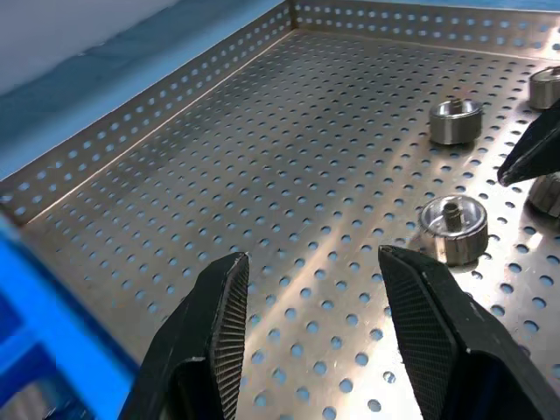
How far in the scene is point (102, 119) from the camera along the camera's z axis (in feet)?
1.057

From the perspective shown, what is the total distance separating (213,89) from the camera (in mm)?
392

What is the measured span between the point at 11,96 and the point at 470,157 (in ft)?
1.747

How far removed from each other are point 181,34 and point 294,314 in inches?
18.29

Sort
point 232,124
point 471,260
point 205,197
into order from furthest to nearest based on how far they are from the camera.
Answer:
1. point 232,124
2. point 205,197
3. point 471,260

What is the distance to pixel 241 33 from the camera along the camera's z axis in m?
0.397

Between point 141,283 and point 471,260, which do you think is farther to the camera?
point 141,283

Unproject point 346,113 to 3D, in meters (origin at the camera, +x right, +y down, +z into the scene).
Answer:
(0.059, -0.091, 0.314)

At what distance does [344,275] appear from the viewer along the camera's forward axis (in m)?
0.210

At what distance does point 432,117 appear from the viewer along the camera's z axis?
10.14 inches

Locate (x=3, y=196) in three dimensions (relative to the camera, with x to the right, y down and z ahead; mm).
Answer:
(-235, -14, 288)

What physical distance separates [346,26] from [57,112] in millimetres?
360

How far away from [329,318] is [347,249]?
4.7 cm

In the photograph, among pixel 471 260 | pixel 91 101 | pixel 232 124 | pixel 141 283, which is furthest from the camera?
pixel 91 101

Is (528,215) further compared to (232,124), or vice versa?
(232,124)

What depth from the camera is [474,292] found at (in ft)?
0.625

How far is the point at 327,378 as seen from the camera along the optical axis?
0.175 m

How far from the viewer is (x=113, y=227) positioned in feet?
0.904

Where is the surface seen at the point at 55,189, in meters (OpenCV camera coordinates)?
(-0.207, -0.022, 0.313)

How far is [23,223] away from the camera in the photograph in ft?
0.973

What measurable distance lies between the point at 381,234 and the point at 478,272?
59mm

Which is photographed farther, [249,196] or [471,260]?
[249,196]
